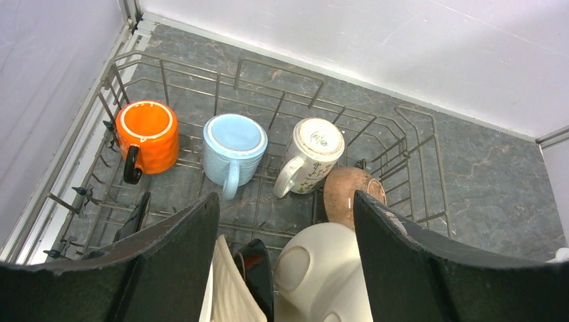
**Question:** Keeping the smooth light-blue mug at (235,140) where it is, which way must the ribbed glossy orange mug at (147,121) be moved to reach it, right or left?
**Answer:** Right

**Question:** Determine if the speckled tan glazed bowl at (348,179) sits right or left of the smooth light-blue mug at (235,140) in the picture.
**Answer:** Right

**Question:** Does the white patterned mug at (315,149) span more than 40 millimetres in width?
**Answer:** Yes

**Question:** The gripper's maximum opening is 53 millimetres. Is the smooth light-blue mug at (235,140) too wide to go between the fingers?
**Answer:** Yes

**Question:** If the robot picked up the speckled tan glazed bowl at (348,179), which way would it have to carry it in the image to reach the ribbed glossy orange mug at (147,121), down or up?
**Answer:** Up

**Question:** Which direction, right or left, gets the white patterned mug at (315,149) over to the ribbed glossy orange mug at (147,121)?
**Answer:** Left

